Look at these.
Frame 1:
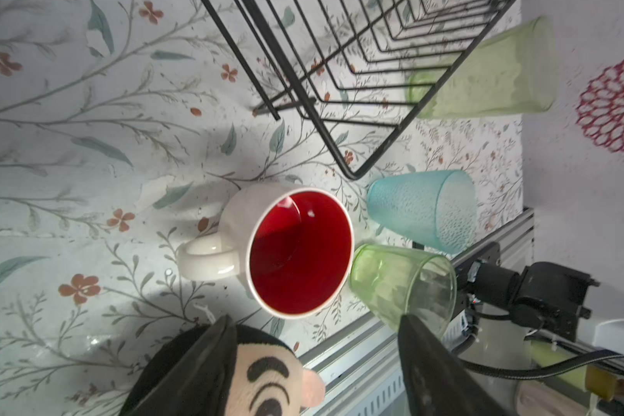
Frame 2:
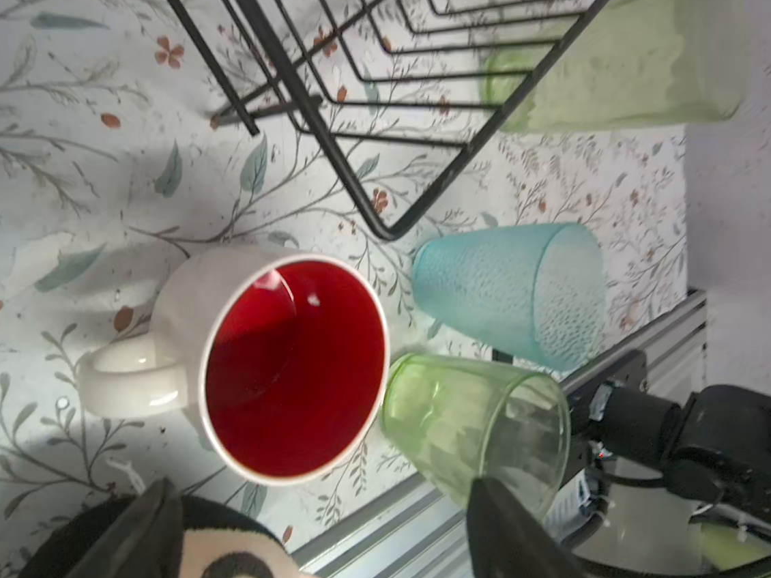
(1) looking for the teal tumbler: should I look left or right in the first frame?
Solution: right
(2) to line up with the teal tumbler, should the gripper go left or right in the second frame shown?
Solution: right
